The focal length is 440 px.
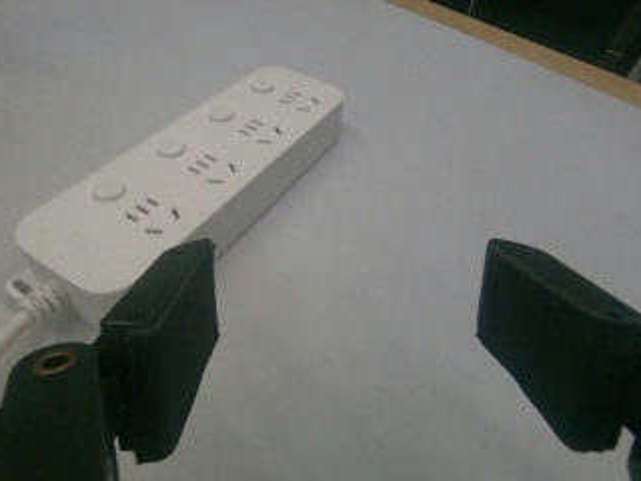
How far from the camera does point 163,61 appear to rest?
1.177ft

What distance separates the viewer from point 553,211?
27.9cm

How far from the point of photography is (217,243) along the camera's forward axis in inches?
8.52

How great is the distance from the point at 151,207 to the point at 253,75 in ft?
0.457

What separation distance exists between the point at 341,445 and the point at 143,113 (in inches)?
10.13

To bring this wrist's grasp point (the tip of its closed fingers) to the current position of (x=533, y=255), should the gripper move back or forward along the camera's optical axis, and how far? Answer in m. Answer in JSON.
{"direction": "back", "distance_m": 0.022}

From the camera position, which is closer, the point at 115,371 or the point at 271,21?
the point at 115,371

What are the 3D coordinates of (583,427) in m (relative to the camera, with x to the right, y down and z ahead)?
(0.044, 0.032, 0.075)

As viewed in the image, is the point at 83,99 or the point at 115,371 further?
the point at 83,99

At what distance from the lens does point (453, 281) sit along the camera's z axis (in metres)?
0.231

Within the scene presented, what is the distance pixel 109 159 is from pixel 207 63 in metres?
0.143

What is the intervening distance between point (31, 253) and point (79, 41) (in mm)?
281

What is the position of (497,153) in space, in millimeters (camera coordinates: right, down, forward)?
(127, -62, 318)

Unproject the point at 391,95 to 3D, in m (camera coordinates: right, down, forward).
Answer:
(0.057, -0.118, 0.358)

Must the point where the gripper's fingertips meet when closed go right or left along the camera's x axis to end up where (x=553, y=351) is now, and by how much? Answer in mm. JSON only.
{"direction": "right", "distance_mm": 38}

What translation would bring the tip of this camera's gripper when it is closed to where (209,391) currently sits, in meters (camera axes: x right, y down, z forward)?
(-0.049, 0.056, 0.064)

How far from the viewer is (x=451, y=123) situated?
1.106 ft

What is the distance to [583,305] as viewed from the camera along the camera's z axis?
2.90 inches

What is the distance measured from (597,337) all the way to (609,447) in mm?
20

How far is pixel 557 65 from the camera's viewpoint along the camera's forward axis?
43.0cm

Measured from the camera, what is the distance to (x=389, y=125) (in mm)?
327

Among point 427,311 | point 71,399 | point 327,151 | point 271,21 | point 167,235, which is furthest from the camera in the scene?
point 271,21

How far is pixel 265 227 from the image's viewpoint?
0.242 meters

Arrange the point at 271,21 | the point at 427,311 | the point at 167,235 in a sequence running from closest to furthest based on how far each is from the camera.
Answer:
1. the point at 167,235
2. the point at 427,311
3. the point at 271,21

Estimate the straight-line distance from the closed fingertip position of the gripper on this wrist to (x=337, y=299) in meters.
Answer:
0.105

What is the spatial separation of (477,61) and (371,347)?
334 millimetres

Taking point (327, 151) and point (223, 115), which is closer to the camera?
point (223, 115)
